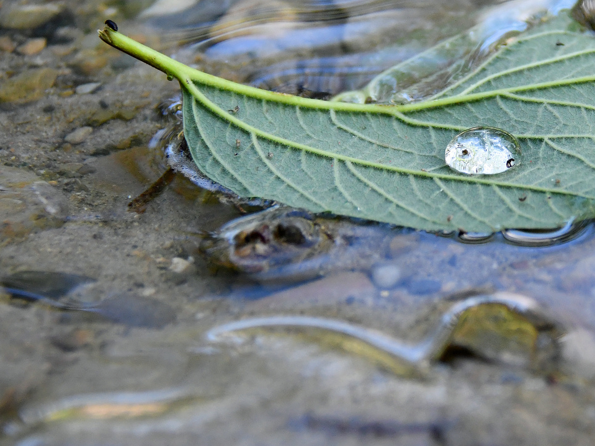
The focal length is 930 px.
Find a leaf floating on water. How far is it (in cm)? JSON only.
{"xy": [505, 94], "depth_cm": 13.4}
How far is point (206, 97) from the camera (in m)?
0.14
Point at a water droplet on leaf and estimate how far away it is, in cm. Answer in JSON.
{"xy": [482, 151], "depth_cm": 12.6}
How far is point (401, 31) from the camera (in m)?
0.16
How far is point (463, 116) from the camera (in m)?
0.13
